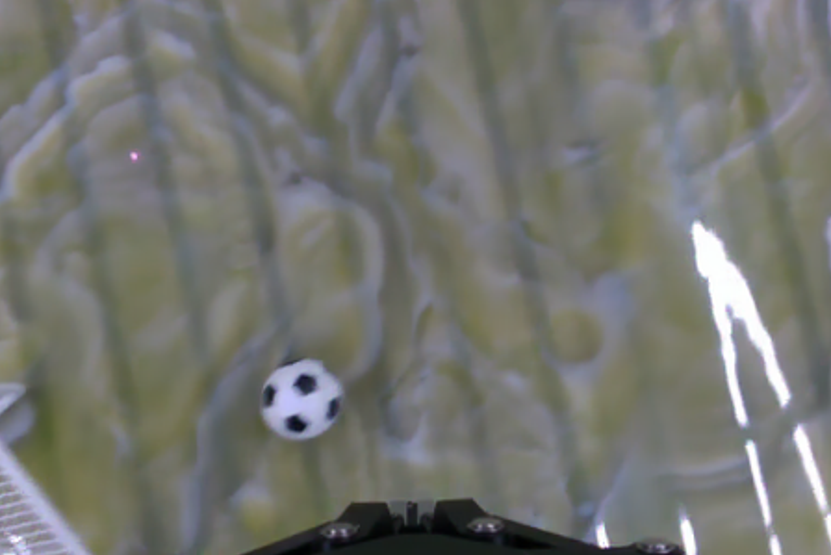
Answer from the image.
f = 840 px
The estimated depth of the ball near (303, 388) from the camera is 14 inches.
